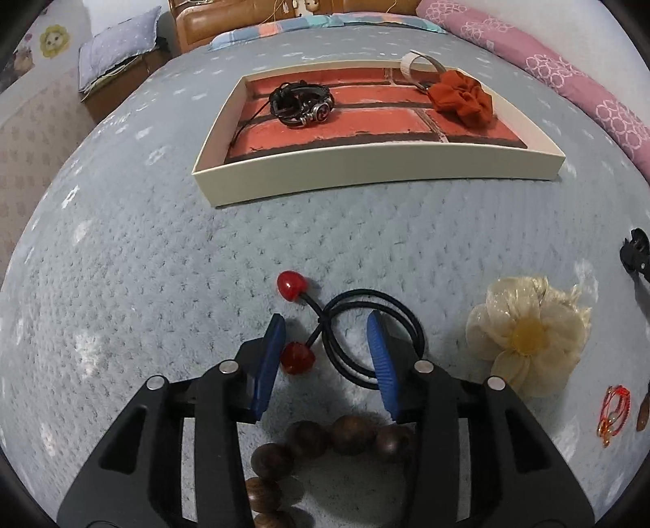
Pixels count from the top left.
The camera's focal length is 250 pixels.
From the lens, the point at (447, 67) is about 10.4 inches away.
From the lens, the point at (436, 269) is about 5.2 inches away.
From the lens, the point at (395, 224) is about 5.9 inches away.
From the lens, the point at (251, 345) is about 3.6 inches away.
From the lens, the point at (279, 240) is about 6.0 inches away.
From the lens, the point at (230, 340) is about 4.8 inches away.
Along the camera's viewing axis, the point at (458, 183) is 6.6 inches out.
